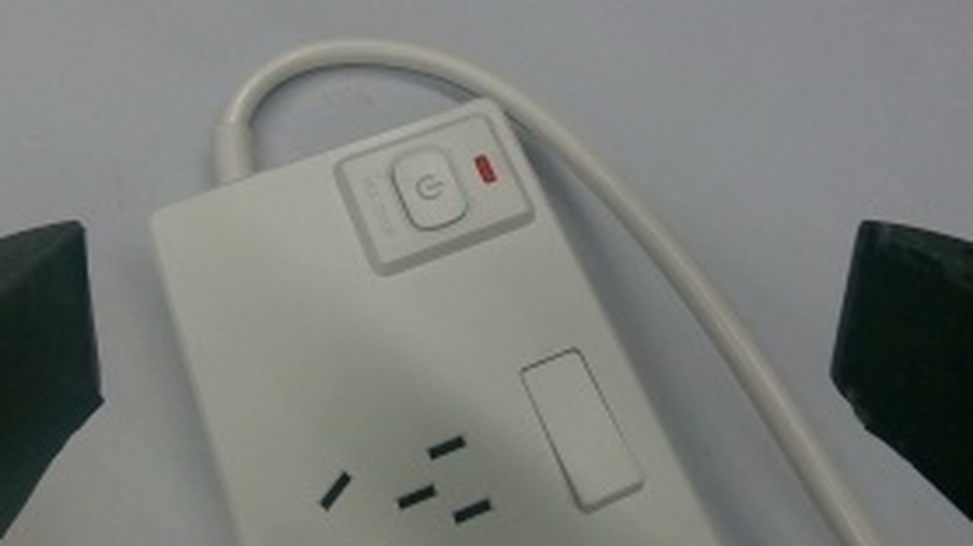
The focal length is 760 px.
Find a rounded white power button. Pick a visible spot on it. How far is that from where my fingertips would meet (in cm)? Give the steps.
Where the fingertips would meet: pixel (451, 243), depth ≈ 11.2 cm
Rounded white power button: pixel (425, 180), depth ≈ 16.6 cm
Forward = object depth - fingertip depth = 16.6 - 11.2 = 5.4 cm
Right of the fingertips ≈ -0.1 cm
Down from the fingertips ≈ -1.1 cm
Distance = √(forward² + right² + down²) = √(5.4² + (-0.1)² + (-1.1)²) = 5.5 cm
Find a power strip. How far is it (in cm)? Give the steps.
Pixel: (456, 484)
Edge pixels: (225, 488), (620, 355)
Size in the image = √((620 - 225)² + (488 - 355)²) = 417 px
Actual size ≈ 8.2 cm
Distance from the camera = focal length × actual size / size in the image = 760 × 8.2 / 417 = 14.9 cm
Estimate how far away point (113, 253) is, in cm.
18.6
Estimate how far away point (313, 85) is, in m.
0.204
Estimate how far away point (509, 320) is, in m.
0.157
